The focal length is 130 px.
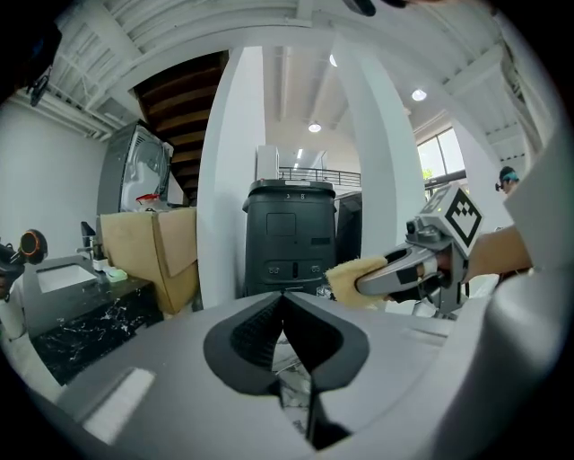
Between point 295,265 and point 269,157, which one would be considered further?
point 269,157

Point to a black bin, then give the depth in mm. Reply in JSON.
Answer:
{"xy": [290, 237], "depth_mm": 726}

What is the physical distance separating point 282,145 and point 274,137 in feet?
1.386

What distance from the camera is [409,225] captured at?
16.3cm

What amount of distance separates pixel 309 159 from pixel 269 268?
19.719ft

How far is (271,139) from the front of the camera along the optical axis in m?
4.739

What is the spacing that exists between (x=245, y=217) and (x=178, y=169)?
1.972 m

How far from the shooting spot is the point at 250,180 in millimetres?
1512

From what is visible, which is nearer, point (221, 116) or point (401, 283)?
point (401, 283)

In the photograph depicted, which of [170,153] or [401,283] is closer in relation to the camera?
[401,283]

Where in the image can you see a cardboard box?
(148, 256)

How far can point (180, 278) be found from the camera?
0.516 meters

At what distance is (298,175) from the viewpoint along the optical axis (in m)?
5.984

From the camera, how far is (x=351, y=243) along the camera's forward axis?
0.990 meters

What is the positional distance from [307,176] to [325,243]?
5734 mm

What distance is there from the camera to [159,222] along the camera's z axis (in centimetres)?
39.1

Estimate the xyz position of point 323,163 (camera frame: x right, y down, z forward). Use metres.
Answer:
(1.785, -2.940, 5.630)

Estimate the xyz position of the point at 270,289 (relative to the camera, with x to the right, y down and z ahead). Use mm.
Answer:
(-74, 343, 718)

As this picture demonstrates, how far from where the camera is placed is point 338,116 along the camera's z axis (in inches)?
167.95
